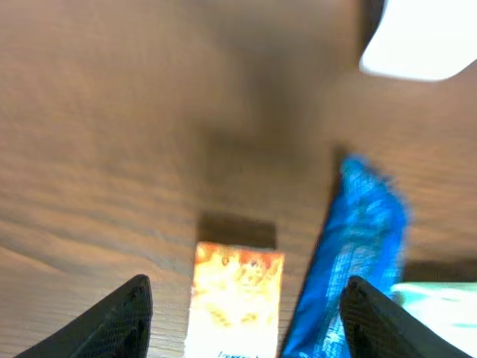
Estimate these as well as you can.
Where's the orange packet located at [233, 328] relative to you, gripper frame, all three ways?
0.3 inches to the left / 3.5 inches down / 2.4 inches forward
